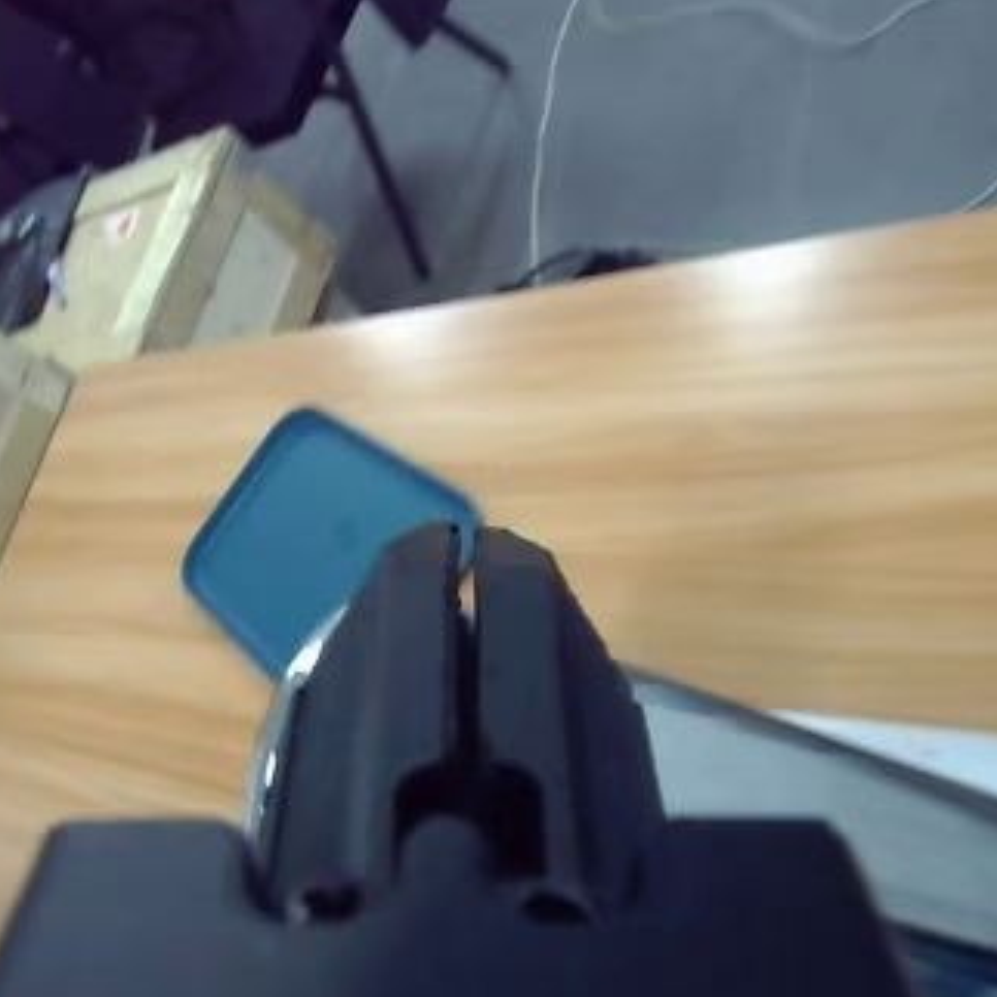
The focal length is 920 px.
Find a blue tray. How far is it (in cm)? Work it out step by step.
Pixel: (323, 496)
Opposite edges: (232, 633), (405, 460)
Size in pixels = √((405 − 232)² + (633 − 460)²) = 245 px
Actual size ≈ 17.0 cm
Distance = focal length × actual size ÷ size in pixels = 920 × 17.0 ÷ 245 = 63.8 cm
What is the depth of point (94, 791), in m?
0.67
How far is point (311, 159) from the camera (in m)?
2.35
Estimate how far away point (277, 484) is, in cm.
68.3
